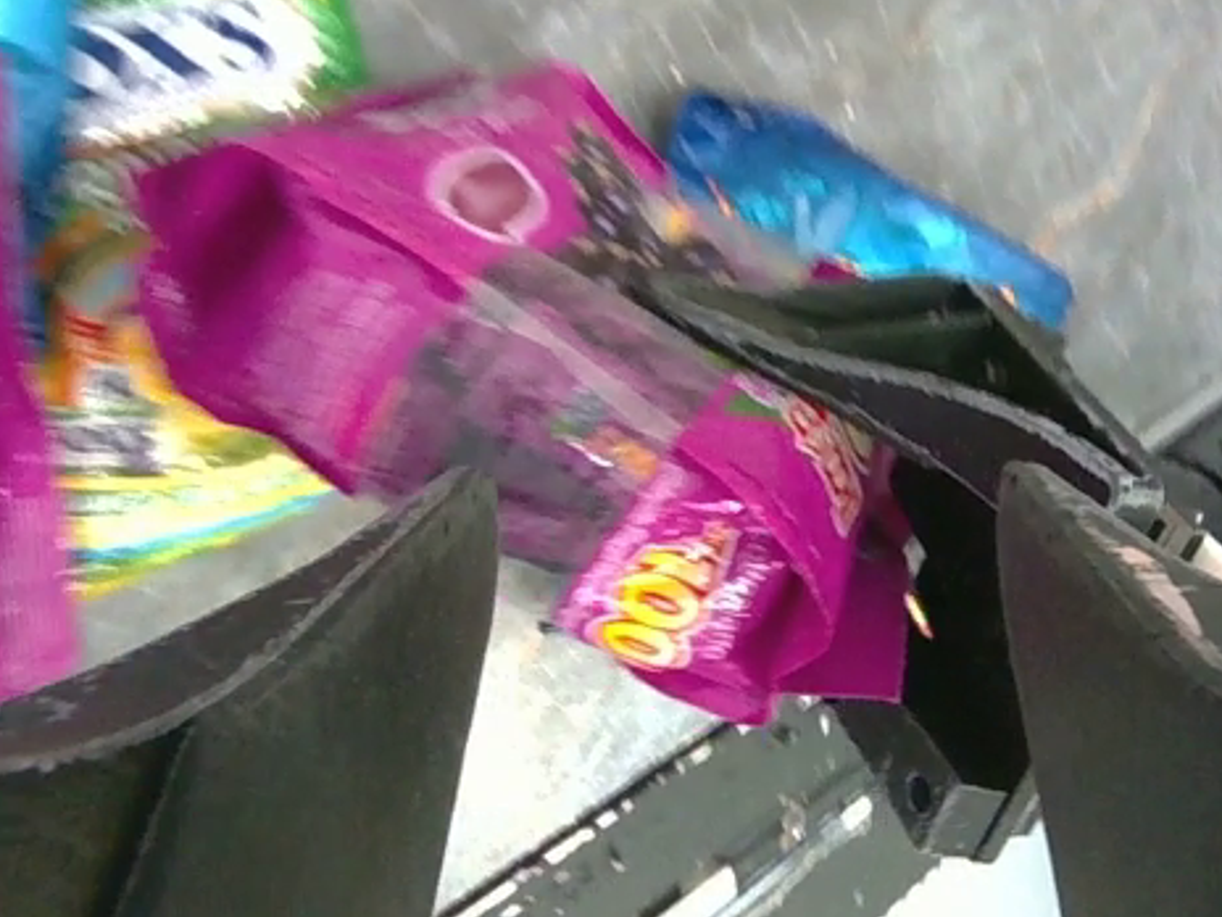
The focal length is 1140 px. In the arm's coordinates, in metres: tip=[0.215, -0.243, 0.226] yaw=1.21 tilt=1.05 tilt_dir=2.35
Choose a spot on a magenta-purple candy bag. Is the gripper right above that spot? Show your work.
Magenta-purple candy bag: pixel (393, 322)
Where the gripper would land: (493, 459)
Gap right in the picture ≈ -0.016 m
Gap up in the picture ≈ 0.025 m
Picture right, in the arm's axes = (cos(yaw), sin(yaw)) = (cos(1.21), sin(1.21)) = (0.353, 0.936)
Picture up, in the arm's axes = (-sin(yaw), cos(yaw)) = (-0.936, 0.353)
Move = gap right · picture right + gap up · picture up = -0.016 · (0.353, 0.936) + 0.025 · (-0.936, 0.353) = (-0.029, -0.006) m
Goal = tip + move = (0.215, -0.243) + (-0.029, -0.006) = (0.186, -0.249) m
Distance to move = √((-0.029)² + (-0.006)²) = 0.030 m
Lined up (within 0.02 m)? 0.030 ≥ 0.02, so no
